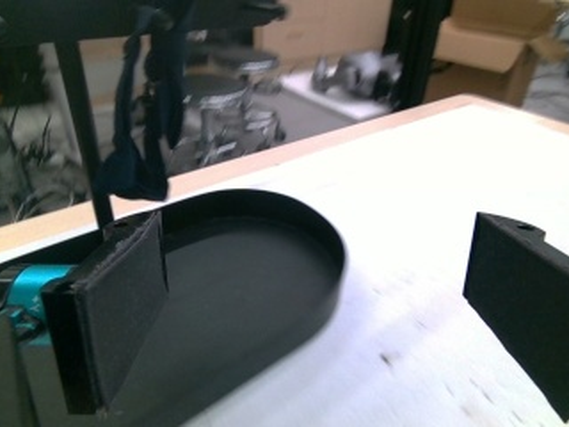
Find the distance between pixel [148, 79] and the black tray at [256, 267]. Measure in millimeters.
162 millimeters.
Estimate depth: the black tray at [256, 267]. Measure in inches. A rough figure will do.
12 inches.
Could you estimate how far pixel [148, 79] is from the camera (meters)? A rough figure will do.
0.20 meters.
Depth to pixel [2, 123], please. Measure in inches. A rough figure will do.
52 inches.
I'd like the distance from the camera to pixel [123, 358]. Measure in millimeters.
76 millimeters.
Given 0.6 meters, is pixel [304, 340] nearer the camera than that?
Yes.
